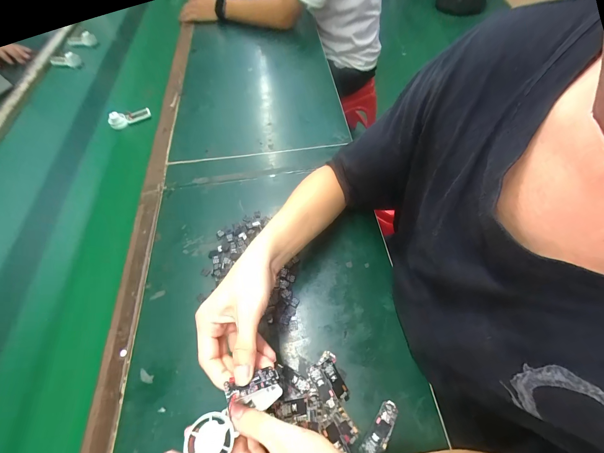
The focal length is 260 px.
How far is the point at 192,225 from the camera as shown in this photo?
464mm

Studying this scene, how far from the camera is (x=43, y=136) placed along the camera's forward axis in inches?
34.88

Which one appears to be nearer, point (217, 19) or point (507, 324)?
point (507, 324)

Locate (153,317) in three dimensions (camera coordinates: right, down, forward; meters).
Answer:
(-0.221, 0.135, 0.386)

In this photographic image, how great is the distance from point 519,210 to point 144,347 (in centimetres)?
46.0

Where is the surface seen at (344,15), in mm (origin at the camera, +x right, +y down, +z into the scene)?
(133, -651, 800)

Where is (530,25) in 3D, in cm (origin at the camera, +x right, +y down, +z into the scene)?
(16.8, -14.8, 19.0)

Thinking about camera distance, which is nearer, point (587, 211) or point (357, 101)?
point (587, 211)

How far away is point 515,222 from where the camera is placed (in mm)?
192

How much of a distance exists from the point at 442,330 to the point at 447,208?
134 mm

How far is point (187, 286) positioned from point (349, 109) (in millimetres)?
1017

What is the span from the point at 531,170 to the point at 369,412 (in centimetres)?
31.4

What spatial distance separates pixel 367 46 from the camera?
910 millimetres

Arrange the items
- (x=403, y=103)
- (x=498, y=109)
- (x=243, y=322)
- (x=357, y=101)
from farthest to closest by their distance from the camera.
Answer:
(x=357, y=101) > (x=403, y=103) > (x=243, y=322) > (x=498, y=109)

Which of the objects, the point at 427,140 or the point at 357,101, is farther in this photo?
the point at 357,101

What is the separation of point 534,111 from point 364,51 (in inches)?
36.05

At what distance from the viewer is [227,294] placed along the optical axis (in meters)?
0.268

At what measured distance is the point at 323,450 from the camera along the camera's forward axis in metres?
0.215

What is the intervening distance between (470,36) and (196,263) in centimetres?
44.0

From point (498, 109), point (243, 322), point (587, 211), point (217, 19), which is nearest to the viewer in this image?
point (587, 211)

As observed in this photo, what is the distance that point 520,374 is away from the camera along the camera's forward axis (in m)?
0.198

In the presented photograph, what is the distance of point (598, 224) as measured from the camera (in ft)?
0.492

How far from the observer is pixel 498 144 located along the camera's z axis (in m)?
0.197
